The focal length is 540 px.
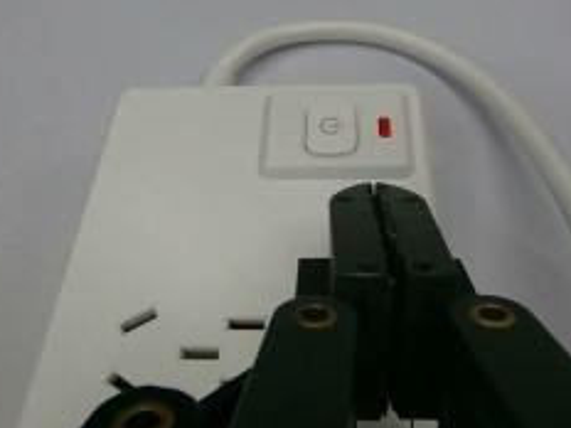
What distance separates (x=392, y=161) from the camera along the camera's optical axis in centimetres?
12.9

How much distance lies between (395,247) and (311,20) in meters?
0.132

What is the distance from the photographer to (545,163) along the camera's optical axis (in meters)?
0.136

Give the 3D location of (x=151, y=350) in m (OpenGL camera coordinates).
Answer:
(-0.027, -0.028, -0.113)

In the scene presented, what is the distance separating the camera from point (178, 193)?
0.133 meters

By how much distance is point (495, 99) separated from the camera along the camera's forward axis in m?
0.157

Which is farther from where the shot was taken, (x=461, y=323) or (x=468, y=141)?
(x=468, y=141)

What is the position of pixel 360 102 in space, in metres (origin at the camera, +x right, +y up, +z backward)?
(0.020, 0.030, -0.141)

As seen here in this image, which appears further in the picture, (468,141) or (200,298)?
(468,141)

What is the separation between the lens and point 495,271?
0.460 feet

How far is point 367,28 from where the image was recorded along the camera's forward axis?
0.609 ft

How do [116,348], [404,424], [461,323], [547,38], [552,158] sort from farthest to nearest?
[547,38] → [552,158] → [116,348] → [404,424] → [461,323]

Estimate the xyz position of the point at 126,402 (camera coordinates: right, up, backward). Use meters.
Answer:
(-0.017, -0.020, -0.060)

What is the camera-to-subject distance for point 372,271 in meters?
0.076

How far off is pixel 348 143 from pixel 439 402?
0.073 meters

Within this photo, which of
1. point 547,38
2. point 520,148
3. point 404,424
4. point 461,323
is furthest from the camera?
point 547,38

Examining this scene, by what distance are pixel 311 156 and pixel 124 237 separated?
1.90 inches

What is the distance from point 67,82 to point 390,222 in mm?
149

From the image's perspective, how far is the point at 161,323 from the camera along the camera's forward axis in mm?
115

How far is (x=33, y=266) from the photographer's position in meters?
0.155

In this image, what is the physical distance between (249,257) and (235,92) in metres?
0.052

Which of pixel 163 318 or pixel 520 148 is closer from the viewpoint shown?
pixel 163 318

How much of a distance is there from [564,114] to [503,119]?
27mm
